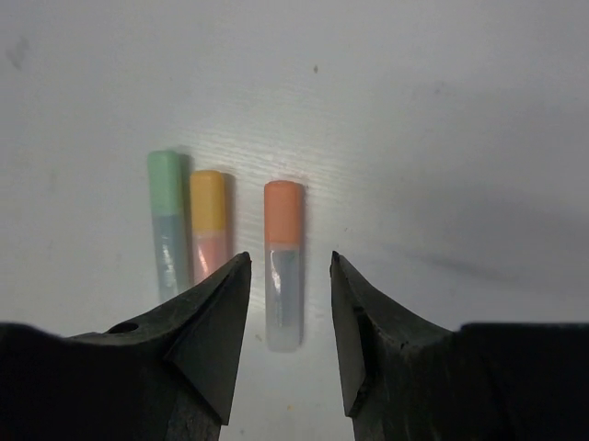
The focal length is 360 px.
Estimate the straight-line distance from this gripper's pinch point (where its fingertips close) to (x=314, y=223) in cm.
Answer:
9.9

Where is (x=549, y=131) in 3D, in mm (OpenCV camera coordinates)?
(149, -52, 216)

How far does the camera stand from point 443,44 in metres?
0.22

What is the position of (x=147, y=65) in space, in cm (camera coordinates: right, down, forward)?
(-11.2, -11.2, 26.1)

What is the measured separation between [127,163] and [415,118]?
8.19 inches

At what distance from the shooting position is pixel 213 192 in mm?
243

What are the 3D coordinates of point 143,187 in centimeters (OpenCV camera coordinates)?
(-11.8, -2.3, 26.8)

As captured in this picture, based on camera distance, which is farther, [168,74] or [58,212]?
[58,212]

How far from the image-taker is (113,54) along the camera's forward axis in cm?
26.6

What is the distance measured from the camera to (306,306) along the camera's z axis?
0.25 meters

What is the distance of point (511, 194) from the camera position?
0.22 meters

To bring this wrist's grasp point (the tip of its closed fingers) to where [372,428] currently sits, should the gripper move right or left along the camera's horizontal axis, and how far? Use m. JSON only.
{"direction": "right", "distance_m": 0.020}

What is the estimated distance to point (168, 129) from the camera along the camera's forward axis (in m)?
0.26

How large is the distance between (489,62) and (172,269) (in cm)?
24.8

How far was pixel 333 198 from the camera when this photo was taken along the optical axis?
24.3 centimetres

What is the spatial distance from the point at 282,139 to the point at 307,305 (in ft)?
0.38

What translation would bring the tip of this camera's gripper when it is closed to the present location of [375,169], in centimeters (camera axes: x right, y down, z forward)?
(5.3, -5.1, 8.7)

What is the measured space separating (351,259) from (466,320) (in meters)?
0.08

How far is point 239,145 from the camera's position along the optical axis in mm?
252

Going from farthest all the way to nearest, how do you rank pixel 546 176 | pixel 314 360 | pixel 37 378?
pixel 314 360 → pixel 546 176 → pixel 37 378

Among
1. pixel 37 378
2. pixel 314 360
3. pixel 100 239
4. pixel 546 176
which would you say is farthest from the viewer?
pixel 100 239

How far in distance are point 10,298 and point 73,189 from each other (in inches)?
4.38

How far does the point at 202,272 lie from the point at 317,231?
8.4 centimetres

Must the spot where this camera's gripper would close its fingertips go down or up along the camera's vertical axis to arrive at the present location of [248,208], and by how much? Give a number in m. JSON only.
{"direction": "up", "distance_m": 0.026}

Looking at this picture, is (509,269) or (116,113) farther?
(116,113)

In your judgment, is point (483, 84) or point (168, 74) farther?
point (168, 74)

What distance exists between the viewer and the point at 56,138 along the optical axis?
28.0 cm
